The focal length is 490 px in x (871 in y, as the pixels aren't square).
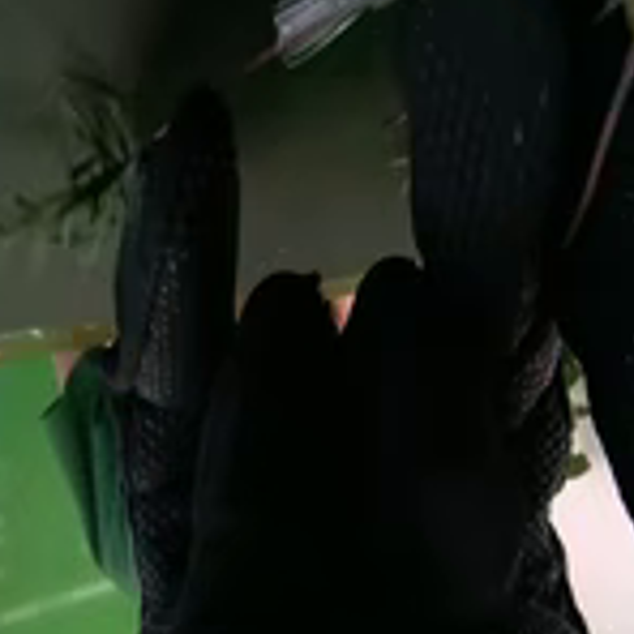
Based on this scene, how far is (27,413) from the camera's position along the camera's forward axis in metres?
1.124

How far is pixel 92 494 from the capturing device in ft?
2.703

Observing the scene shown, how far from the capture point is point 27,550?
1.115 meters

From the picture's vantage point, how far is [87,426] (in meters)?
0.822

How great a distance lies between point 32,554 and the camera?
1118mm

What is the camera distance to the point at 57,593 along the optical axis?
3.714 feet

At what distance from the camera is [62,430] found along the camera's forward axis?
32.25 inches

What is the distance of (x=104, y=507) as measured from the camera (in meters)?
0.821

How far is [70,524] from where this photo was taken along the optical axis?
3.740ft
